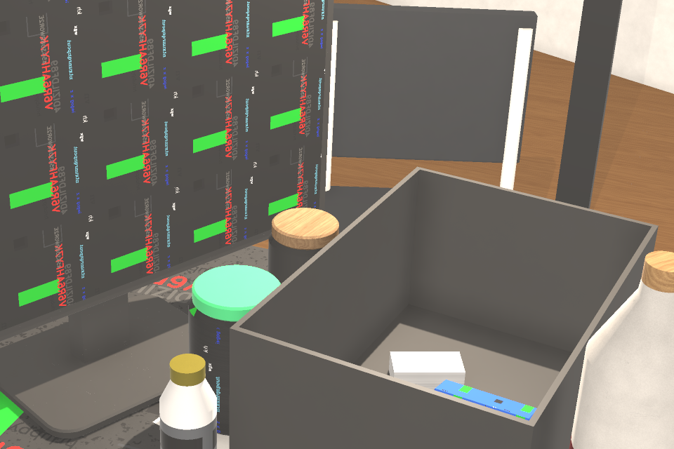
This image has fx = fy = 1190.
* **point-to-point distance the bottle near (188,406)–the block near (427,367) (feet):** 0.9
* **which farther the bottle near (188,406) vs the block near (427,367):** block
* **camera-to-spot at pixel (165,360) distance (feet):** 4.0
